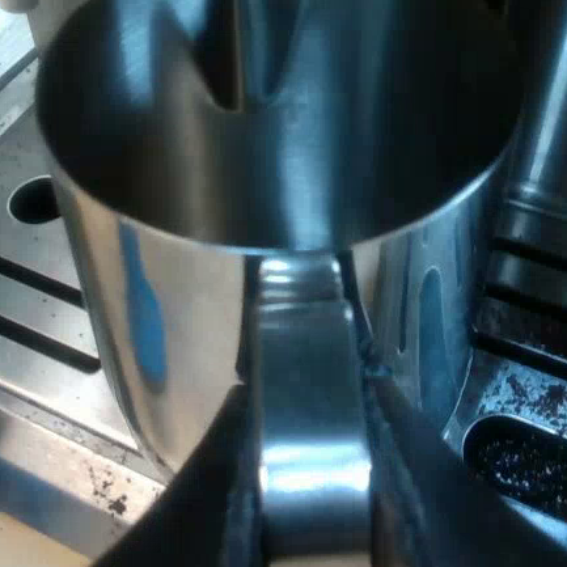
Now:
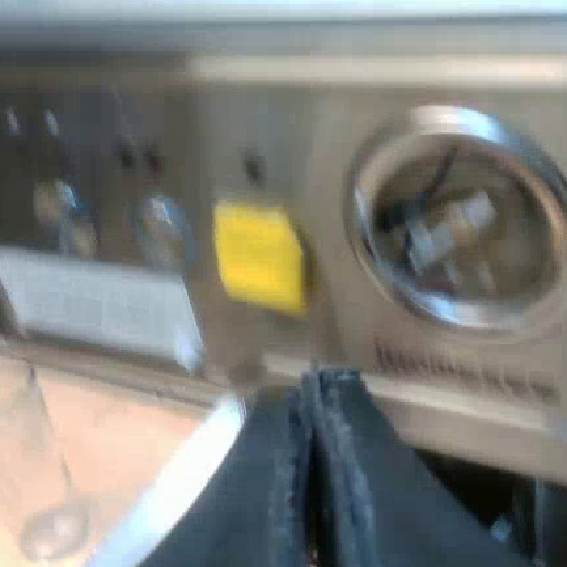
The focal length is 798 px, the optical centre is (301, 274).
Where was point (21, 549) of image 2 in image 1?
out of view
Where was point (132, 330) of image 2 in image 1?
out of view
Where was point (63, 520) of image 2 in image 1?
out of view
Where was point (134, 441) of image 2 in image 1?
out of view
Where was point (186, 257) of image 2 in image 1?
out of view
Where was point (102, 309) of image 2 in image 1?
out of view
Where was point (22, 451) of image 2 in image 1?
out of view
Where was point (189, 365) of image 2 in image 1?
out of view
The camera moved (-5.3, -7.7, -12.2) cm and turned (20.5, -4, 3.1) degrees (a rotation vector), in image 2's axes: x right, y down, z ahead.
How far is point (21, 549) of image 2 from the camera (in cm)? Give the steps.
Match in image 1: out of view, so can't triangulate
Estimated depth: about 47.0 cm
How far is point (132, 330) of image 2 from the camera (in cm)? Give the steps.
Match in image 1: out of view, so can't triangulate
Estimated depth: about 22.5 cm
